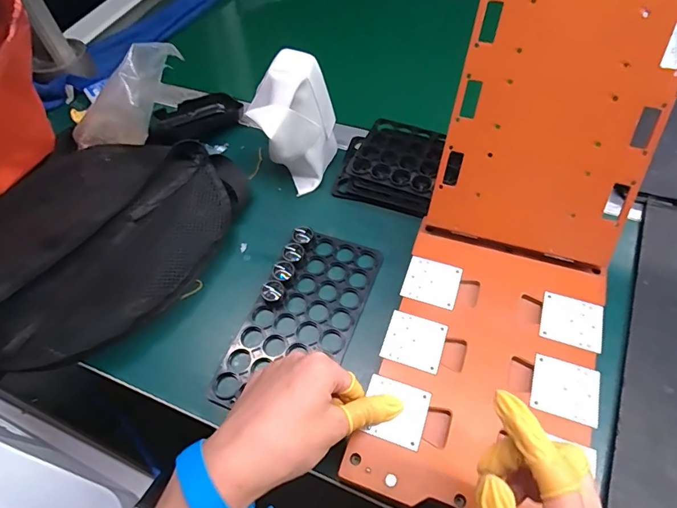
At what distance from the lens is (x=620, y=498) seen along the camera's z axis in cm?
30.9

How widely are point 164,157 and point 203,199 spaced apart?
6.8cm

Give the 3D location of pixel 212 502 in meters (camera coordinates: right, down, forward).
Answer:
(-0.075, 0.148, 0.255)

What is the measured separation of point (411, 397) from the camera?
335 millimetres

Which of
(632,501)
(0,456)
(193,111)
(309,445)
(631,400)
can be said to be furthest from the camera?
(193,111)

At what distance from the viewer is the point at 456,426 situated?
1.055 ft

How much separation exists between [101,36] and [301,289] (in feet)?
2.024

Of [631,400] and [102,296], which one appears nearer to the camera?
[631,400]

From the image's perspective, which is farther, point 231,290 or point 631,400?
point 231,290

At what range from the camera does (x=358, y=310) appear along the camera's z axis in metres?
0.413

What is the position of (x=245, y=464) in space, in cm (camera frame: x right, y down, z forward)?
(-5.7, 12.9, 26.2)

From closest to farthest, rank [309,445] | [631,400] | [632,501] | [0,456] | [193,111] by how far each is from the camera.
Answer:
[309,445] < [632,501] < [631,400] < [0,456] < [193,111]

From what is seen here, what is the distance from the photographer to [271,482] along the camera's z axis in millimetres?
265

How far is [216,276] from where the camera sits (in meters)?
0.441

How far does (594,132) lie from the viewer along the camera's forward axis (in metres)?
0.349

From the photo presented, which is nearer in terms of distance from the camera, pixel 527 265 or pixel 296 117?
pixel 527 265

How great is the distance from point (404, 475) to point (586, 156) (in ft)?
0.954

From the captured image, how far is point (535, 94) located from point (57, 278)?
0.474 metres

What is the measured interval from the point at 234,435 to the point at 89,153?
1.209 feet

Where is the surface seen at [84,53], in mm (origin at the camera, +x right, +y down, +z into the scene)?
(-379, -299, 638)

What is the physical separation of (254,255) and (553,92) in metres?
0.317

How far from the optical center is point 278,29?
939 millimetres

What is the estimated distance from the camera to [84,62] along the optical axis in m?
0.635
